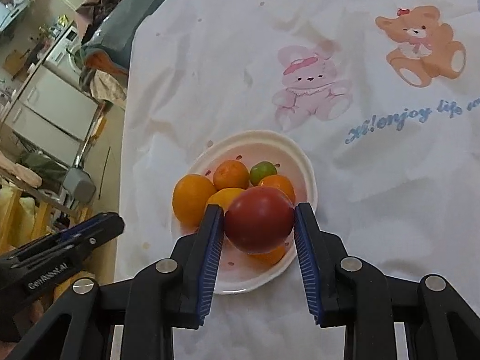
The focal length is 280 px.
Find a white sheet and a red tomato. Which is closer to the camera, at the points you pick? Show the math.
White sheet: at (419, 200), depth ≈ 21.0 cm
Red tomato: at (258, 221), depth ≈ 11.7 cm
Comparison: 11.7 < 21.0
Closer to the camera: red tomato
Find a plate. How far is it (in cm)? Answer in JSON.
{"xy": [242, 273], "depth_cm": 27.7}
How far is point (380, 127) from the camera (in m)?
0.264
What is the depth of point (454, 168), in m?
0.206
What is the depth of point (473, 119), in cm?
21.8
